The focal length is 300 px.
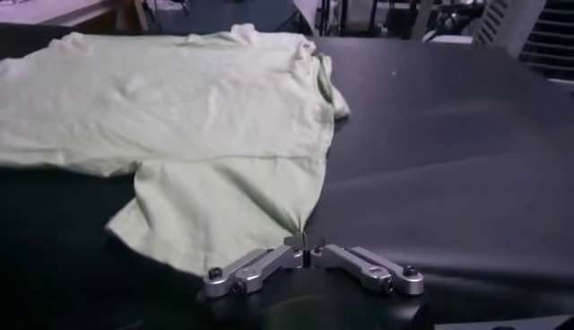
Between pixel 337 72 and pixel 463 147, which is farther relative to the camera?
pixel 337 72

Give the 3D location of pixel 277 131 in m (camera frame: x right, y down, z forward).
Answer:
(-0.013, -0.047, 0.359)

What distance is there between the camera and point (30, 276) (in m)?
0.228

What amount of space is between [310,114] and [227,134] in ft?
0.367

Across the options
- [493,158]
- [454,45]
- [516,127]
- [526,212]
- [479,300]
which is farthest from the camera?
[454,45]

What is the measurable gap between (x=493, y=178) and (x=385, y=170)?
11.5cm

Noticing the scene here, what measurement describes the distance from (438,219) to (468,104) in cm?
25.9

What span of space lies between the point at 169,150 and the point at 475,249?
0.312 metres

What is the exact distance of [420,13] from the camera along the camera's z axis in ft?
5.034

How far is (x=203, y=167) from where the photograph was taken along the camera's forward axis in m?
0.302

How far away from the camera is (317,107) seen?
39.6 cm

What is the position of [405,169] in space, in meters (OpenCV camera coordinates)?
(0.129, -0.001, 0.323)

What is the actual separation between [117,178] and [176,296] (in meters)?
0.161

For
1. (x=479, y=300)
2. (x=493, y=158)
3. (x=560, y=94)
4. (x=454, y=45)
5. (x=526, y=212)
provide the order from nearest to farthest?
(x=479, y=300), (x=526, y=212), (x=493, y=158), (x=560, y=94), (x=454, y=45)

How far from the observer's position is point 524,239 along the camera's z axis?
25.4 centimetres

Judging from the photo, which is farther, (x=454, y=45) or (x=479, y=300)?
(x=454, y=45)

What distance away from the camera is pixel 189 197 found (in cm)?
27.1

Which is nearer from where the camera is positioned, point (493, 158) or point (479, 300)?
point (479, 300)

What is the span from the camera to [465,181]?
30.9cm

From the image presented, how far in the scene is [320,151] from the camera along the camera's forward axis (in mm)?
333

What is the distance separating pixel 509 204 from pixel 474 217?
45 mm

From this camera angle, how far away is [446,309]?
0.209 meters

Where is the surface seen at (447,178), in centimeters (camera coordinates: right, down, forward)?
(16.9, 0.8, 31.3)
